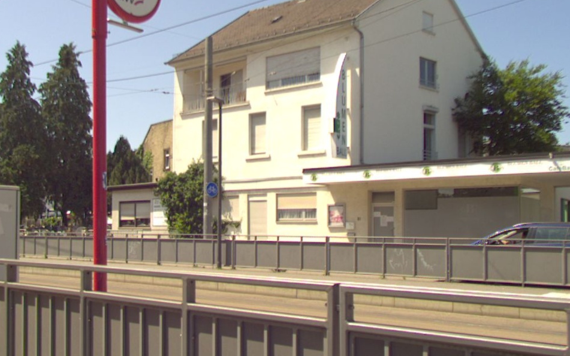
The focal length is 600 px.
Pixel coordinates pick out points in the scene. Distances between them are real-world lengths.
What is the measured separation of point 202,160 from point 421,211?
11714mm

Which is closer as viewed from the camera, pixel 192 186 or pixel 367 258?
pixel 367 258

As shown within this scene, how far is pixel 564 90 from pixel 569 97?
416mm

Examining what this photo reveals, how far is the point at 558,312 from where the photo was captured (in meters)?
9.67

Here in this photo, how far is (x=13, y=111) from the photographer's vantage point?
45.2 metres

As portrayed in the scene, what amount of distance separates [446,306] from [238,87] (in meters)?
22.7

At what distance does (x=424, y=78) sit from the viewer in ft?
101

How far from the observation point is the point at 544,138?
30.6m

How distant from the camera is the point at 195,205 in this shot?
30.9 m

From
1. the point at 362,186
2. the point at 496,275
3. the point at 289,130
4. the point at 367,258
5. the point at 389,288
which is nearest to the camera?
the point at 389,288

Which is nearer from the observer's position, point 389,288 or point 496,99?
point 389,288

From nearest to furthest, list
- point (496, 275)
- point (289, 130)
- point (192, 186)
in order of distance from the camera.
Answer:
1. point (496, 275)
2. point (289, 130)
3. point (192, 186)

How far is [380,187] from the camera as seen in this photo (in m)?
26.0

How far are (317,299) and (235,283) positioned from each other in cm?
195

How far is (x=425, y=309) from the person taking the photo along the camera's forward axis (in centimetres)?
1061

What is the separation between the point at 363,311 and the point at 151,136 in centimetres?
5569

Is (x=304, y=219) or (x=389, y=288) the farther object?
(x=304, y=219)

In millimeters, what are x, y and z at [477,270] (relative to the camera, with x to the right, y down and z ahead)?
(3900, 1868, 12966)

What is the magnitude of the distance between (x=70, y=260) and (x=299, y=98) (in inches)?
1013

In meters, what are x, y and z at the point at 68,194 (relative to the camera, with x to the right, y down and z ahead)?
(-18.10, 1.28, 47.93)

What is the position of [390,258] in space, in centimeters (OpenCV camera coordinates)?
(233, 177, 1395)

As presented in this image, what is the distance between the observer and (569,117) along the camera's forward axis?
31830 mm

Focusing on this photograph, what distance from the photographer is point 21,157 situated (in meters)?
44.2
